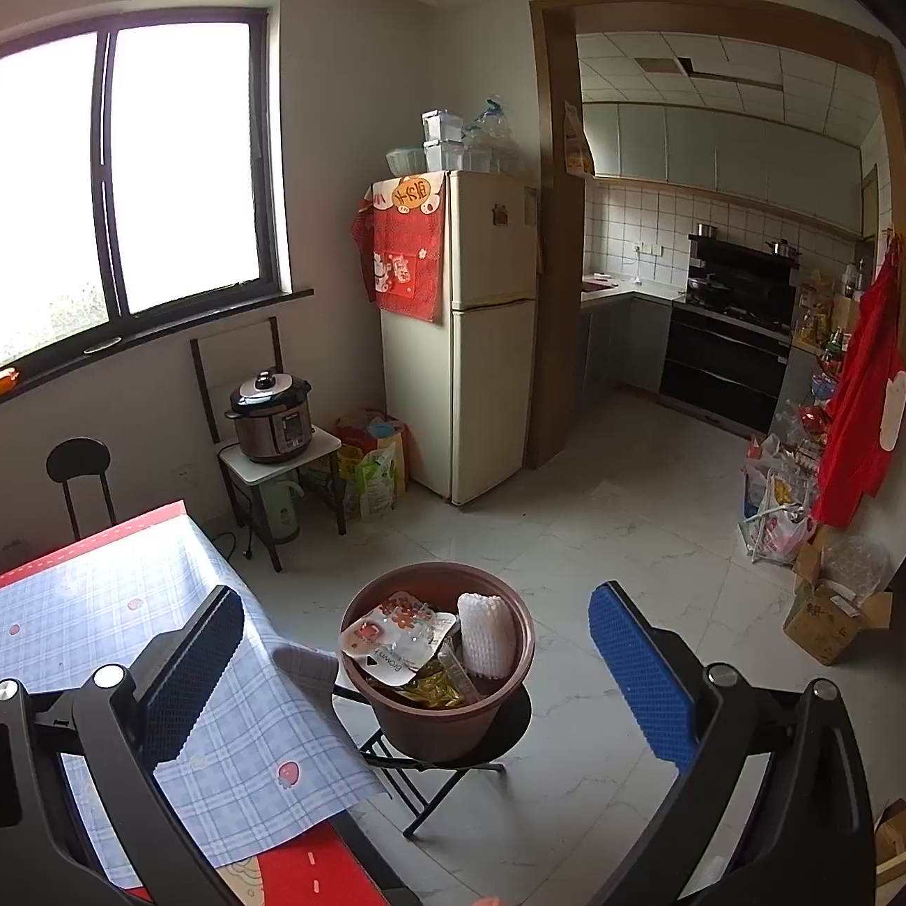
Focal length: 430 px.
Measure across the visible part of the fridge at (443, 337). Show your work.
Actual size ≈ 64.5 cm
Endpoints: (382, 336), (534, 339)
Size in the image = √((534 − 382)² + (339 − 336)²) = 152 px
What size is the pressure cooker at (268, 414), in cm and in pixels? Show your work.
Actual size ≈ 31.3 cm
Endpoints: (266, 370), (271, 462)
Size in the image = √((271 − 266)² + (462 − 370)²) = 92 px
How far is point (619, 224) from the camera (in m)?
2.862
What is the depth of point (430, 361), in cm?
162.0
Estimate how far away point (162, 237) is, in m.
1.261
